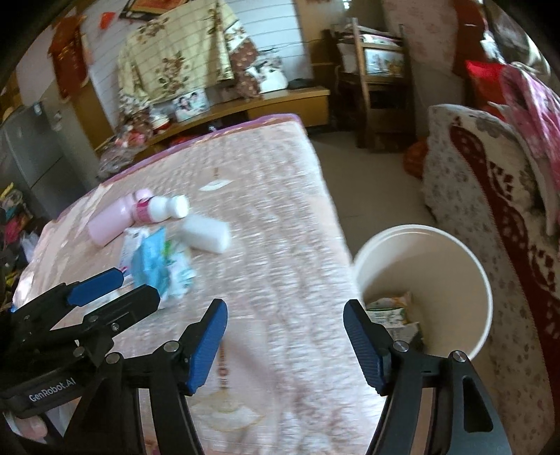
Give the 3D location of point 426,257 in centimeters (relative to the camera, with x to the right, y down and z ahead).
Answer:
(29.5, 1.7, 37.2)

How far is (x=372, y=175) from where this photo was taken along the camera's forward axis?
107.5cm

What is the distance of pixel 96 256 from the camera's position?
356 mm

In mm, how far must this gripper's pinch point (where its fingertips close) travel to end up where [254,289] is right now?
110

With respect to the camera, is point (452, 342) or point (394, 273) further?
point (394, 273)

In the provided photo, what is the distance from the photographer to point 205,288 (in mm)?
247

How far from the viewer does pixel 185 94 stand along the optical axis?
117.2 cm

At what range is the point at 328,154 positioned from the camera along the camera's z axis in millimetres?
1292

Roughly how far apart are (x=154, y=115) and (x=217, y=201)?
1.497m

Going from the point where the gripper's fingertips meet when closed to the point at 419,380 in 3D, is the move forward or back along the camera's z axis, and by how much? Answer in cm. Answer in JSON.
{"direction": "back", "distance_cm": 7.7}

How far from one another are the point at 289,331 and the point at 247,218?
0.182m

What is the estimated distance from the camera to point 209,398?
0.162 meters

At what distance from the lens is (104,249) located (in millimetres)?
359

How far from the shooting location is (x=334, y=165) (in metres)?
1.200

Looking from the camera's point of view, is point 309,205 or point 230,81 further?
point 230,81

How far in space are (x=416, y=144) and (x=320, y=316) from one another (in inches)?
49.01

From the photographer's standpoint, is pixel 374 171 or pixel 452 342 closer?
pixel 452 342

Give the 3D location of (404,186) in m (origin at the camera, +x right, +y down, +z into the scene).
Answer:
(0.639, -0.329, 0.971)

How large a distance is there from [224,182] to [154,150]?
4.231ft

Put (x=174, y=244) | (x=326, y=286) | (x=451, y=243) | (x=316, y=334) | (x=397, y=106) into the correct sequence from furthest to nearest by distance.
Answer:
1. (x=397, y=106)
2. (x=451, y=243)
3. (x=174, y=244)
4. (x=326, y=286)
5. (x=316, y=334)

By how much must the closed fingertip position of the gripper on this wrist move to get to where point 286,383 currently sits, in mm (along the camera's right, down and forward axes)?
(3, 80, 33)

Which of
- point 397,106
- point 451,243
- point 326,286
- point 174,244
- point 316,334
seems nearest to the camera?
point 316,334

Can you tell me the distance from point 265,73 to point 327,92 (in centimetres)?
51.4

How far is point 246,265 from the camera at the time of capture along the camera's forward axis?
26.0cm

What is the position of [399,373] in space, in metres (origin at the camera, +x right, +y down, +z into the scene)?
(0.040, 0.043, 0.057)

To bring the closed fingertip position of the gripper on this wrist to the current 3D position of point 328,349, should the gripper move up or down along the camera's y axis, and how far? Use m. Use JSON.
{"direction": "down", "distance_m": 0.054}

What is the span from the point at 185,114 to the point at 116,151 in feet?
2.002
